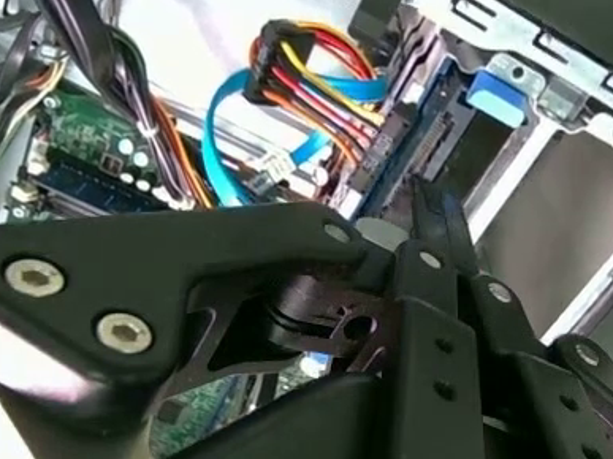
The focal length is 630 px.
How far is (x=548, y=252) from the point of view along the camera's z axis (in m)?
0.270

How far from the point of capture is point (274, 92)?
18.5 cm

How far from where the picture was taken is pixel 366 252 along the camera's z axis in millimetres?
115

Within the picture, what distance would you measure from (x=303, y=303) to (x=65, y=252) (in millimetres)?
41

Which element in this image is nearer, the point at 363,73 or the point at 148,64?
the point at 363,73

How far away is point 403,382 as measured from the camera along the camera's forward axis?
0.078 metres

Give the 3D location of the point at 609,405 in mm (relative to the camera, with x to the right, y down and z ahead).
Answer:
(53, 31, 103)

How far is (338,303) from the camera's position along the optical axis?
110 mm

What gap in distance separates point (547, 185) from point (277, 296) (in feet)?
0.774

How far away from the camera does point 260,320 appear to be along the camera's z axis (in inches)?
4.33

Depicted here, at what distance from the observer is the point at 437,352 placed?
0.087 meters

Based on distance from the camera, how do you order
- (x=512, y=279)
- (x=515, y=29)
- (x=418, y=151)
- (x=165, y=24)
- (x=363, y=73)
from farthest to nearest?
(x=165, y=24) > (x=512, y=279) > (x=363, y=73) > (x=418, y=151) > (x=515, y=29)

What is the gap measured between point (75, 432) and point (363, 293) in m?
0.054

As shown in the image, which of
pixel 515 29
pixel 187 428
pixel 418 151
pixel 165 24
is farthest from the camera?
pixel 187 428

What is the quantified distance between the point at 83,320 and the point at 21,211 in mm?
335

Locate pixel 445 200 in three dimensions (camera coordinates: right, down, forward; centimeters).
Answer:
(3.5, -0.7, 15.4)

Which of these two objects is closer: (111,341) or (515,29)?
(111,341)

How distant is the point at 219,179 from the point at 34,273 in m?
0.101

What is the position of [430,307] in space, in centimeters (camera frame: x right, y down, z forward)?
(2.0, 1.2, 9.7)

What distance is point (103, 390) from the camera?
2.65 inches

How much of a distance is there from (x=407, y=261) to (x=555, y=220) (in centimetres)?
19.0

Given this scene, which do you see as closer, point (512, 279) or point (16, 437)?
point (16, 437)

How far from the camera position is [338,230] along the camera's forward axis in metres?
0.114
